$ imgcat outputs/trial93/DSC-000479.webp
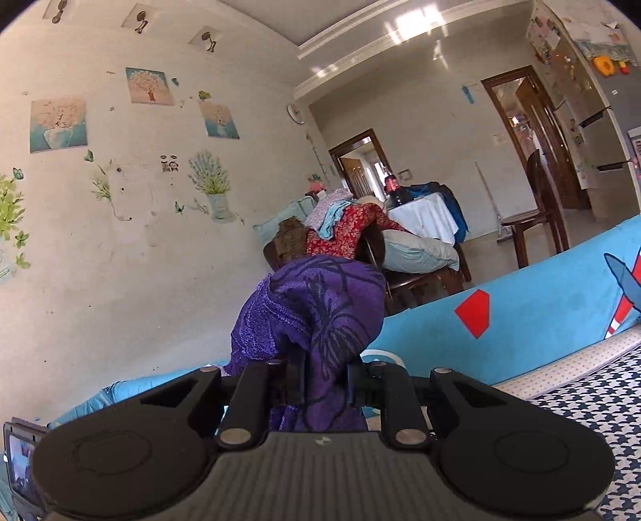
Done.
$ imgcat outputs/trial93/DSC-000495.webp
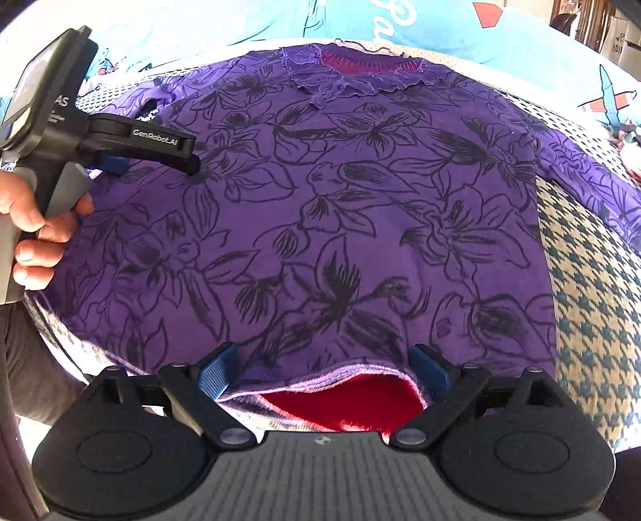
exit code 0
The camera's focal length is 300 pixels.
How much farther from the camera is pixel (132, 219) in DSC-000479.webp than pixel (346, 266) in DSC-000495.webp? 95.4 centimetres
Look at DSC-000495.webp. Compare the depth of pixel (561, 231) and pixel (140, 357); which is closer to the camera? pixel (140, 357)
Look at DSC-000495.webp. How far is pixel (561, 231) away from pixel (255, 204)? ~27.1 centimetres
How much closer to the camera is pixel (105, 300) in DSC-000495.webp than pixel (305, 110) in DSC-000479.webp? 295.6 centimetres
